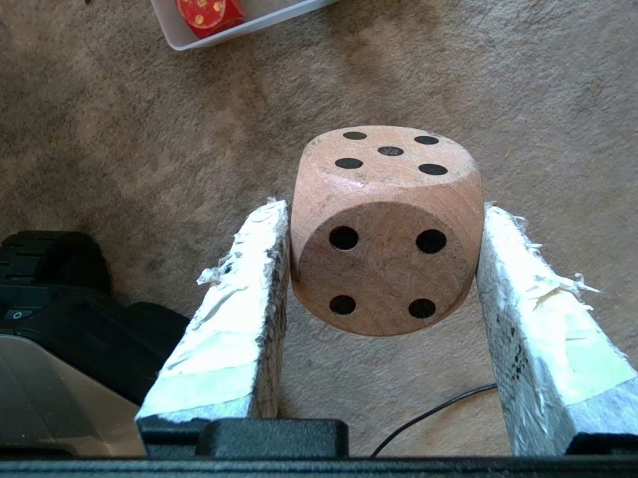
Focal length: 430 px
Input: What distance separates the point at column 95, row 443 from the camera? (Unit: inches)
Output: 12.5 inches
Input: So how far is the point at column 17, row 121 from the point at column 468, row 356? (Unit: inches)
Output: 24.3 inches
Input: Quick sanity check: the point at column 468, row 356 more than 9 inches out from the camera? (yes/no)
Output: Yes
Input: The point at column 415, row 447 is how far from the camera? (Unit: inches)
Output: 23.5 inches
Input: Calculate the distance from the point at column 155, row 196 to the point at column 415, row 447. (Unit: inches)
Output: 19.2 inches
